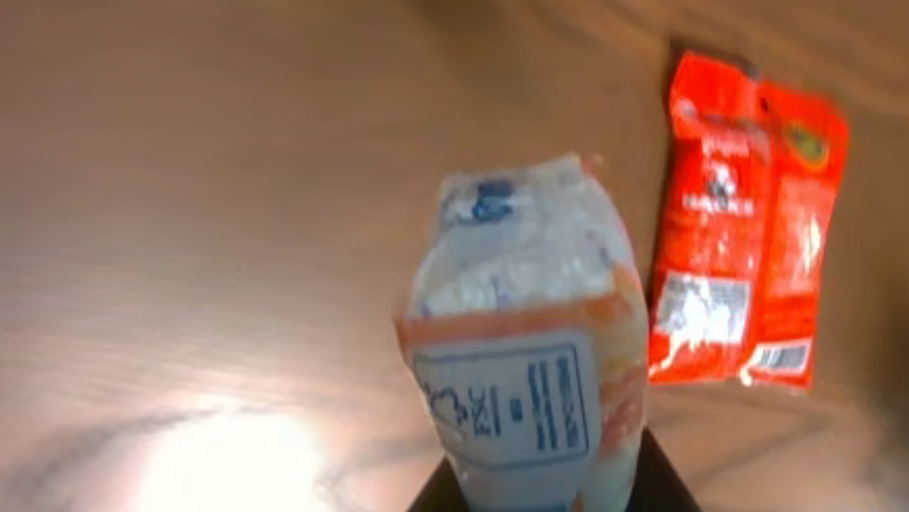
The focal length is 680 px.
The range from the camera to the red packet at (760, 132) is 33.1cm.
